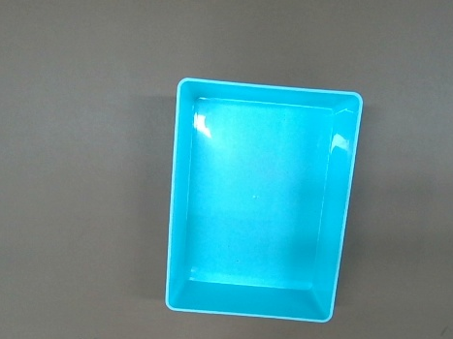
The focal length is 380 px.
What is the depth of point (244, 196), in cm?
61.0
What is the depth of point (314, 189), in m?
0.61
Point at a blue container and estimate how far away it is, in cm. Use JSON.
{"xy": [255, 206], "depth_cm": 61.3}
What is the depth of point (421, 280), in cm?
63.6
